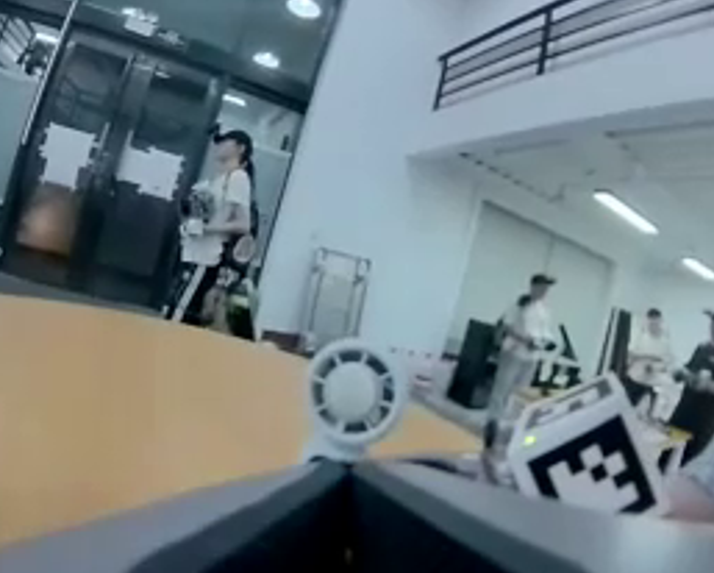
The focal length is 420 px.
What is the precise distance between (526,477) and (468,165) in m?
3.817

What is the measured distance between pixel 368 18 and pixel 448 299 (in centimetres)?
252.2

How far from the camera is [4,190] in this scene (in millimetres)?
2321

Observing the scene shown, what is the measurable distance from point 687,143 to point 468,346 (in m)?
2.487

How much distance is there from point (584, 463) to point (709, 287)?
5572 millimetres

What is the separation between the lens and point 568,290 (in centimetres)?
448.7

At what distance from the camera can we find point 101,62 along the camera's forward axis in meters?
2.490

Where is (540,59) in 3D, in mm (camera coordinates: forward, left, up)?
(2494, -1249, 1499)

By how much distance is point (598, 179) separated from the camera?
10.397ft

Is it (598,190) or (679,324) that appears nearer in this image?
(598,190)

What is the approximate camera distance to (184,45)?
2.703m

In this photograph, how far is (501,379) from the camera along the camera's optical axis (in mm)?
3337

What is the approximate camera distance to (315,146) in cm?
304.5

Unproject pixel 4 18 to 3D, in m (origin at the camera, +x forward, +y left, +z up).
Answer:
(2.081, 2.507, 1.912)

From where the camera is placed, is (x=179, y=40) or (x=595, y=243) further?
(x=595, y=243)

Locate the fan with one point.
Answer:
(354, 388)

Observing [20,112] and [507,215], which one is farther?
[507,215]

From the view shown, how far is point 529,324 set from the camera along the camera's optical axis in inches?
128.48
